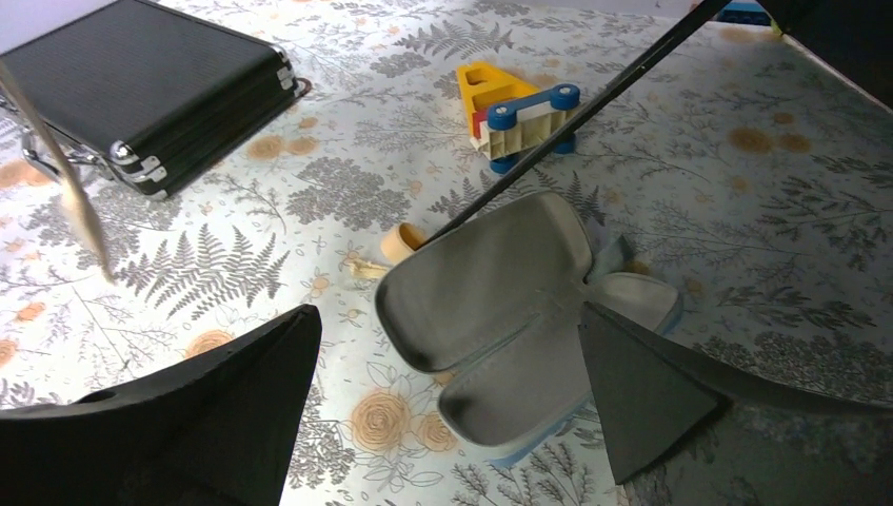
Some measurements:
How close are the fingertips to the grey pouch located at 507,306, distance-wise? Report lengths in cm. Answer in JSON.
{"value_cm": 19.7}
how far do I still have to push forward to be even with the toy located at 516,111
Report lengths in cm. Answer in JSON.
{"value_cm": 27.3}
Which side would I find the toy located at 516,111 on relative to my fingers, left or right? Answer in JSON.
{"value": "right"}
